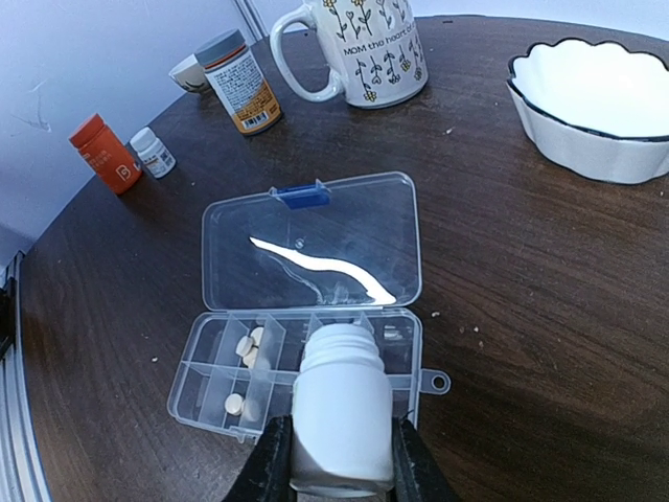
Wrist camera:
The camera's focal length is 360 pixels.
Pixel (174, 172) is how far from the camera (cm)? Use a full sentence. From where the picture was taken, pixel (174, 172) is about 38.3 cm away.
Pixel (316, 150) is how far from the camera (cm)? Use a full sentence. From where the picture was taken, pixel (316, 150) is about 29.4 cm away.
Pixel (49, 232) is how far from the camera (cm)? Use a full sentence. From where the picture was taken, pixel (49, 232) is about 47.3 cm away.
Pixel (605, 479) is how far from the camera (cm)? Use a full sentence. From where the picture was taken, pixel (605, 479) is about 9.0 cm away.
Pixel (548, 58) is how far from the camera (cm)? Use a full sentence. From where the picture was taken, pixel (548, 58) is about 21.1 cm away.
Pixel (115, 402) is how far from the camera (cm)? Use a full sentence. From where the picture was taken, pixel (115, 402) is about 19.7 cm away.
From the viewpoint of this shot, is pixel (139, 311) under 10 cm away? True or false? false
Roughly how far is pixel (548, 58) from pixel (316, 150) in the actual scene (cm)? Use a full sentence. The distance of pixel (548, 58) from pixel (316, 150) is about 20.6 cm.
